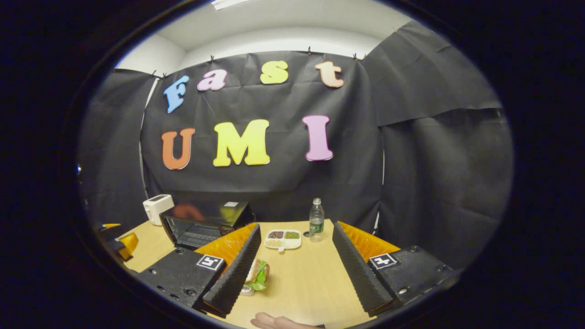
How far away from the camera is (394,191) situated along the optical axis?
0.791 metres

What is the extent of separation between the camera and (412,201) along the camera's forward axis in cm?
61.0

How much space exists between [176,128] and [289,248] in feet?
3.853

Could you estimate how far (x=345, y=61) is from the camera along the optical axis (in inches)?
35.09

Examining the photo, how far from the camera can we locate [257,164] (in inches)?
36.63

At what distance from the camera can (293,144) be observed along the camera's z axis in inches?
36.59

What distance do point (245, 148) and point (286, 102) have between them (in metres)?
0.449

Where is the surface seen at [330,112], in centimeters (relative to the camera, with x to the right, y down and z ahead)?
(25.0, -42.1, 90.7)

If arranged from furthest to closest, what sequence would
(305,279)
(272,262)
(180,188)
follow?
(180,188), (272,262), (305,279)

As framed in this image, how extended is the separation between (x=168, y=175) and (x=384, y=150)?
5.382ft

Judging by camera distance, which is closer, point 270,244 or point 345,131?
point 270,244

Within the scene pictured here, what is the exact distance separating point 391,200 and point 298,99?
1.004m

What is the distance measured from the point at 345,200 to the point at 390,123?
0.676 metres

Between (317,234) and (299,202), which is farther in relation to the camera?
(299,202)

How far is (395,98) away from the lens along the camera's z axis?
0.660 m

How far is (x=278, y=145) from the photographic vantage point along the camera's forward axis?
92.6cm

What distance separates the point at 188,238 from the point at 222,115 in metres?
0.870

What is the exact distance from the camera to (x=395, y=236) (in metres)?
0.707

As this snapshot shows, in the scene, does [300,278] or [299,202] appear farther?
[299,202]

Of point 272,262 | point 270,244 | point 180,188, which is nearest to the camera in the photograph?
point 272,262

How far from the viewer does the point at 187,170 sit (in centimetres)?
86.3

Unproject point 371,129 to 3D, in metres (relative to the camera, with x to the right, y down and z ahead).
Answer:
(0.563, -0.310, 0.923)

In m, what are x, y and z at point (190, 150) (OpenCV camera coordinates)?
(-0.720, -0.140, 0.856)
